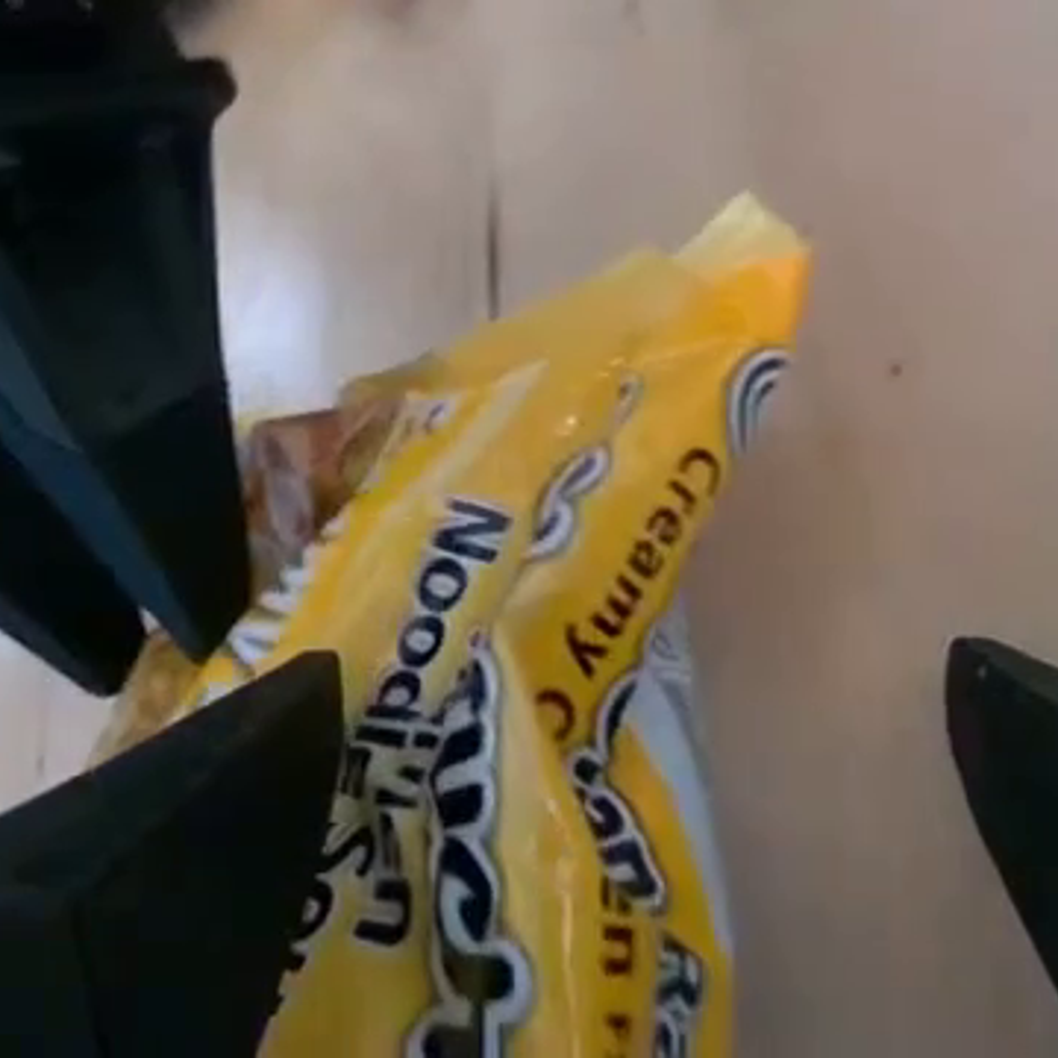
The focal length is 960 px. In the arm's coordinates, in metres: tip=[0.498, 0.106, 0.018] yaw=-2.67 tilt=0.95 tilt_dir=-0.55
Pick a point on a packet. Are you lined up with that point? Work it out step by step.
Packet: pixel (512, 930)
Where the gripper would land if lowered straight down: (650, 692)
Gap right in the picture: about -0.005 m
Gap up in the picture: about -0.025 m
Picture right, in the arm's axes = (cos(yaw), sin(yaw)) = (cos(-2.67), sin(-2.67)) = (-0.891, -0.454)
Picture up, in the arm's axes = (-sin(yaw), cos(yaw)) = (0.454, -0.891)
Move = gap right * picture right + gap up * picture up = -0.005 * (-0.891, -0.454) + (-0.025) * (0.454, -0.891) = (-0.007, 0.025) m
Target = tip + move = (0.498, 0.106) + (-0.007, 0.025) = (0.491, 0.131) m
Distance to move = sqrt((-0.007)^2 + 0.025^2) = 0.026 m
Lined up (within 0.02 m)? 0.026 >= 0.02, so no
